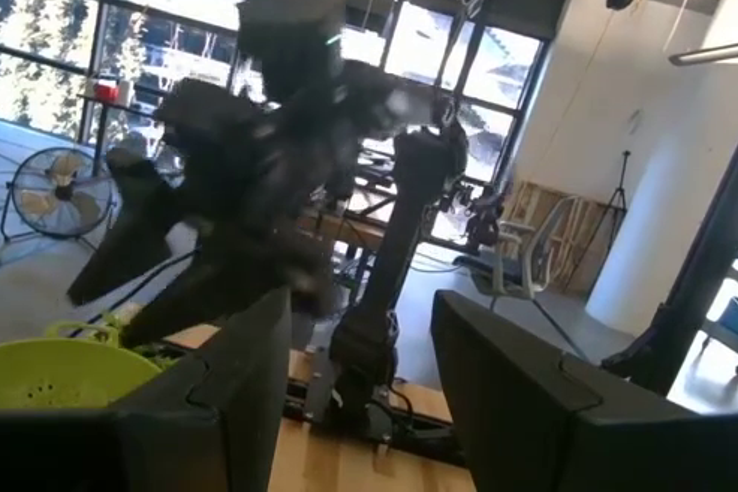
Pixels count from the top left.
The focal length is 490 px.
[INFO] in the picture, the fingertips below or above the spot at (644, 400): Above.
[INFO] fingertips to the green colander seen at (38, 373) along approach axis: 19 cm.
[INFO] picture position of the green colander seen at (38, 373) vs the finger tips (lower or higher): Lower.
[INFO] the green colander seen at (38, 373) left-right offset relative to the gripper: 22 cm left.
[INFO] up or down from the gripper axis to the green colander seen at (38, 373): Down.
